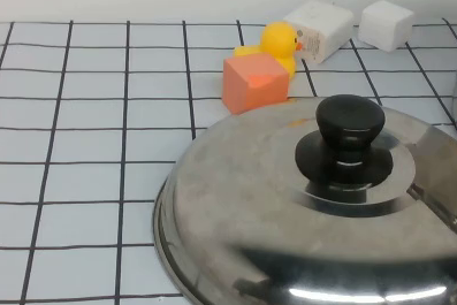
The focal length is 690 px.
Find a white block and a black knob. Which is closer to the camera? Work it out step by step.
White block: pixel (324, 25), depth ≈ 57.6 cm
Black knob: pixel (350, 121), depth ≈ 35.6 cm
Comparison: 35.6 < 57.6
Closer: black knob
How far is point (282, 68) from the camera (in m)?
0.494
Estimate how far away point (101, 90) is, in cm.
53.4
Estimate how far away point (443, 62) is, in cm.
59.6
